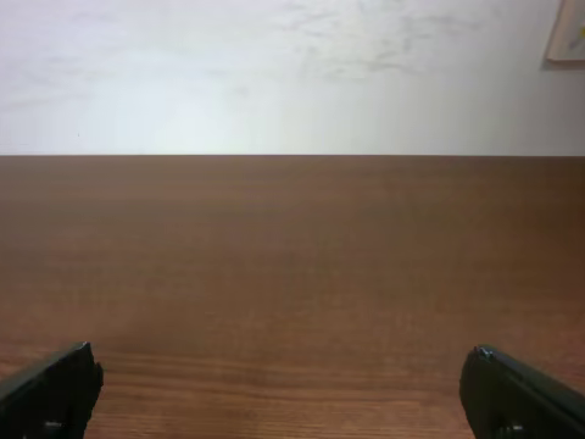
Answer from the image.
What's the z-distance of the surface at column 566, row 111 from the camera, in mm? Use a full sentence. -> The surface at column 566, row 111 sits 580 millimetres from the camera.
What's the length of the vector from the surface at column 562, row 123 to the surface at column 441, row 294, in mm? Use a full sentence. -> The surface at column 441, row 294 lies at a distance from the surface at column 562, row 123 of about 404 millimetres.
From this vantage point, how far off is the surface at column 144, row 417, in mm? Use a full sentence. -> Measured from the camera, the surface at column 144, row 417 is 259 millimetres away.
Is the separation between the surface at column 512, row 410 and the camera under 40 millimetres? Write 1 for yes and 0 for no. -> 0
